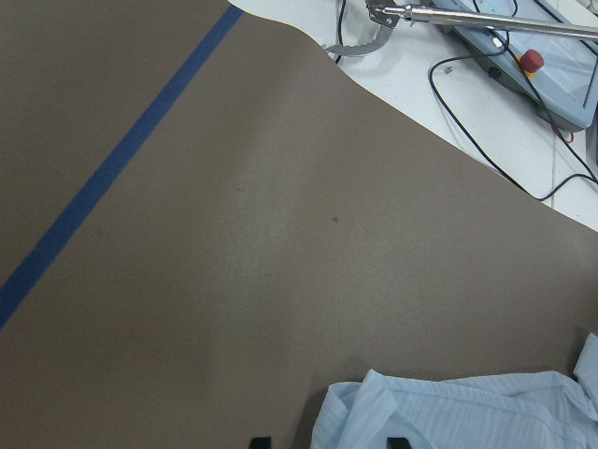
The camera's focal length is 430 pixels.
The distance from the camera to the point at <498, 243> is 31.3 centimeters.
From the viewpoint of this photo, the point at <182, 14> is 28.1 centimeters away.
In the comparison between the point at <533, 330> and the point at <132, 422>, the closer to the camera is the point at <132, 422>.
